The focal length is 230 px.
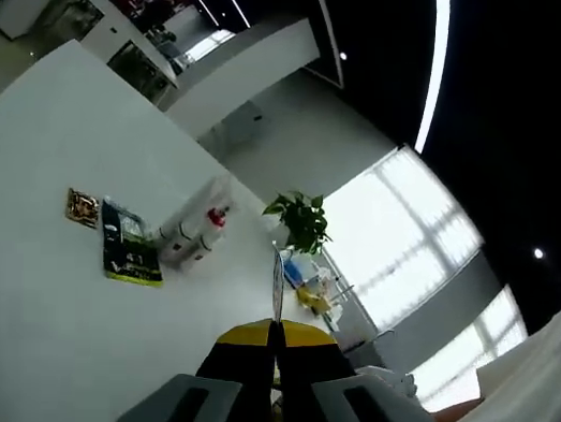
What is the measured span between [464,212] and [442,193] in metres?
0.403

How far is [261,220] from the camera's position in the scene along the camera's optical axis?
136.3cm

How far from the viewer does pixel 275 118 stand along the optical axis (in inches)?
127.47

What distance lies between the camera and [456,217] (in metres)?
2.197

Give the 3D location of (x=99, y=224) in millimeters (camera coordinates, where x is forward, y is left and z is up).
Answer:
(267, 279, -20)

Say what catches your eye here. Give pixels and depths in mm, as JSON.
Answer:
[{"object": "bottles", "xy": [197, 230], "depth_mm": 372}, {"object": "potted plant", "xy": [298, 219], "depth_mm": 1216}]

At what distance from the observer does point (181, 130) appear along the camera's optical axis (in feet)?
3.314

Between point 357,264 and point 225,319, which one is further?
point 357,264

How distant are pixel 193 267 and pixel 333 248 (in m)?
2.307

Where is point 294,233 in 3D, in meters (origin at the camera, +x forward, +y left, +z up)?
(1.204, -0.075, -0.120)

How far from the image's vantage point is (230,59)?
2.153 m

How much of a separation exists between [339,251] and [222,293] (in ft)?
7.357

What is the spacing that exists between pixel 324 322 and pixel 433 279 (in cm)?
185.7

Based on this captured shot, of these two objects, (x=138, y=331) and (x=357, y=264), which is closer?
(x=138, y=331)

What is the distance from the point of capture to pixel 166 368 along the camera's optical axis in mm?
220

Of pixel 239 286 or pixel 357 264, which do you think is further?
pixel 357 264

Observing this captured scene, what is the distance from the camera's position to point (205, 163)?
3.398 feet

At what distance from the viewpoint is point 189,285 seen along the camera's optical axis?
397 mm
